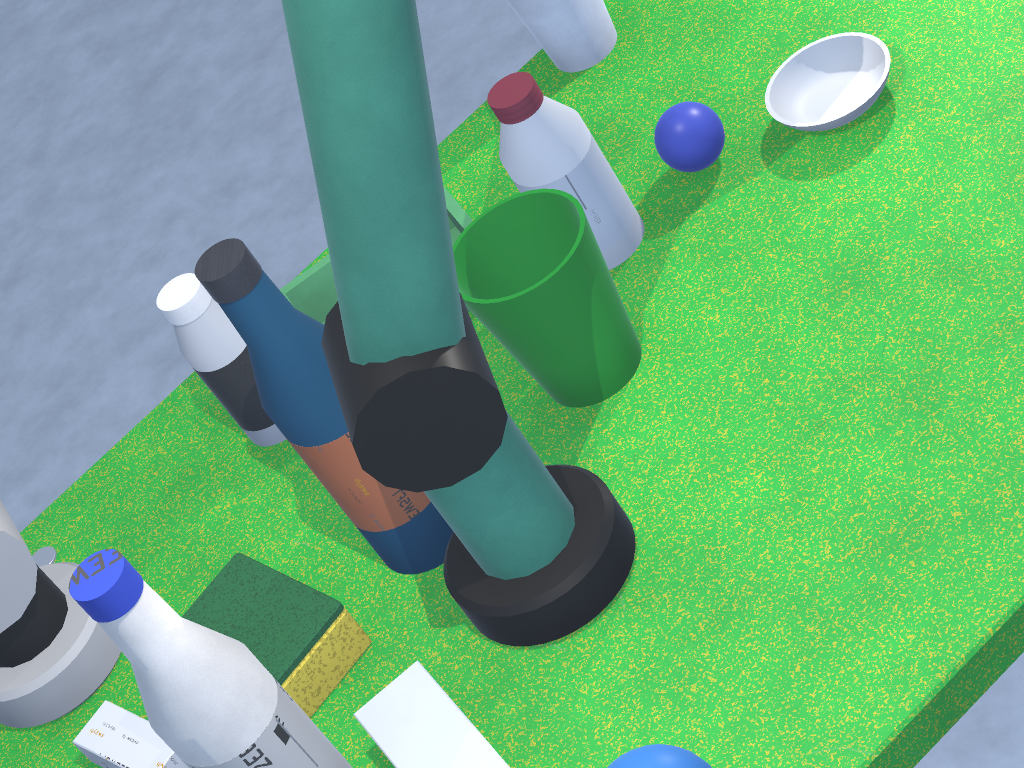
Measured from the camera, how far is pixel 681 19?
165.4 centimetres

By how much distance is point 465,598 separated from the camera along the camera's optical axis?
1.335 meters

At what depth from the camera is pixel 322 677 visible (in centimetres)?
137.5

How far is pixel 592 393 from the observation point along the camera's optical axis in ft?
4.710

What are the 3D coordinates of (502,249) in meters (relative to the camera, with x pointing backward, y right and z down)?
(-1.442, -0.005, -0.077)

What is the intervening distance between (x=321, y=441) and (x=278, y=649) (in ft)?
0.392

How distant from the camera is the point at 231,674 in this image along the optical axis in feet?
3.950

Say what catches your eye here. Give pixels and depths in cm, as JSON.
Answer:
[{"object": "bowl", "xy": [829, 82], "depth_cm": 153.4}]

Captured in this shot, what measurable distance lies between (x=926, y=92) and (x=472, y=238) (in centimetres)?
29.0

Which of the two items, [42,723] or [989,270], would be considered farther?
[42,723]

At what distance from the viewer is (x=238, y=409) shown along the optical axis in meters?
1.531

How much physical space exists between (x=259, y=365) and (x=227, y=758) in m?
0.218

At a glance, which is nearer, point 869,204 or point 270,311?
point 270,311

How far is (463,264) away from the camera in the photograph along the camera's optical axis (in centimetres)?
142.4

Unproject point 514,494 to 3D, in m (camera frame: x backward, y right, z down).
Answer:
(-1.292, 0.001, 0.057)

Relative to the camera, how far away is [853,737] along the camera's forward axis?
120.3 cm

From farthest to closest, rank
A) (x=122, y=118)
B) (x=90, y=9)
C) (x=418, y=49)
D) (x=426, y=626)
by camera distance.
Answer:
(x=90, y=9) > (x=122, y=118) > (x=426, y=626) > (x=418, y=49)

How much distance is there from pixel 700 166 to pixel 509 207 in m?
0.151
